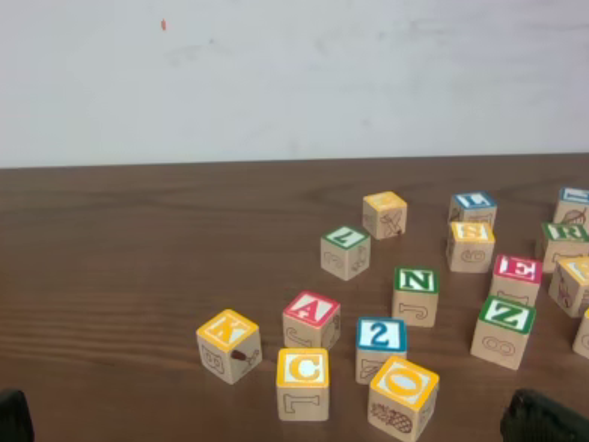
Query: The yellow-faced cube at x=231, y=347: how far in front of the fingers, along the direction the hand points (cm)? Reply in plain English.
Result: Along the tool axis, the yellow-faced cube at x=231, y=347 sits beyond the tool tip by 17.2 centimeters.
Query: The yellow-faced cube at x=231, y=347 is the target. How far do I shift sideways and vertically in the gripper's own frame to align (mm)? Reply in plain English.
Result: To line the gripper up with the yellow-faced cube at x=231, y=347 in its own frame, it should move 19 millimeters left and 117 millimeters down.
